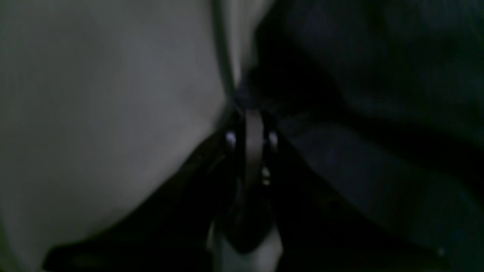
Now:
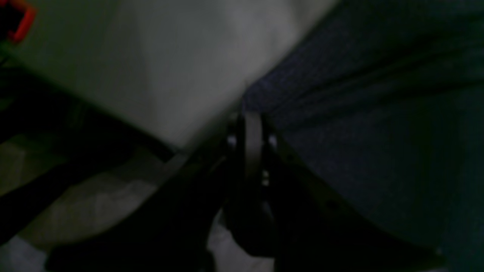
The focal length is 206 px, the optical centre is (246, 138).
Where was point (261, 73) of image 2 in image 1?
[123, 206]
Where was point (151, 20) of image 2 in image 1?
out of view
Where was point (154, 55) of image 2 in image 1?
out of view
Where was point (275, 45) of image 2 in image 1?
[142, 159]
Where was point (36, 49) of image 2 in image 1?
out of view
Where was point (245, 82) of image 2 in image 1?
[97, 224]
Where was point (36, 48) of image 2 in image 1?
out of view
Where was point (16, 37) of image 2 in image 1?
out of view
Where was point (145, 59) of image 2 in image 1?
out of view
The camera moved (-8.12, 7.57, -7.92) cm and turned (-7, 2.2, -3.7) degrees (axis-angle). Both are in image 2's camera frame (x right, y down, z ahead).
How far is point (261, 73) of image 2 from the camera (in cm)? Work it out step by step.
Match in image 1: (123, 206)
Lens distortion: small
Corrected for the turn = (123, 206) rotated by (7, -2.2, 3.7) degrees = (113, 172)
Parallax in x = 113 − 261 = -148 px
Pixels from centre = 113 − 246 = -133 px
Depth = (focal length × move right − pixels from centre × move ahead) / parallax = (206 × (-8.12) − (-133) × (-7.92)) / (-148) = (-1672.72 − 1053.36) / (-148) = -2726.08 / (-148) = 18.4 cm
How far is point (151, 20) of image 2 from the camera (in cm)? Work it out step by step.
Match in image 1: out of view, so can't triangulate
Estimated depth ≈ 16.5 cm
